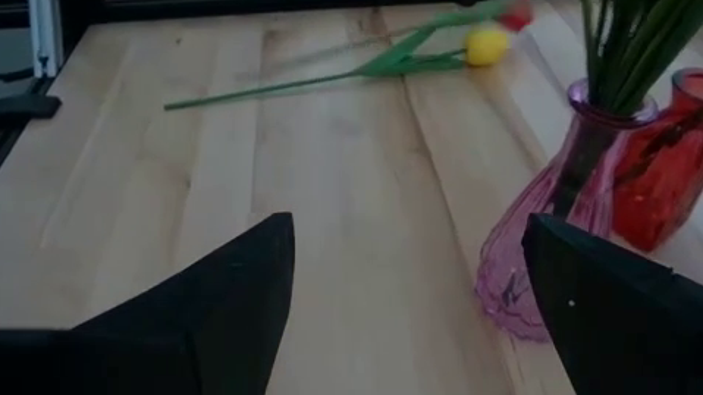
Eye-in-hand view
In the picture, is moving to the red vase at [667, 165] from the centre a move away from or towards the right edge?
towards
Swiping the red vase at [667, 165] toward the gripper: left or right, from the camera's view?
left
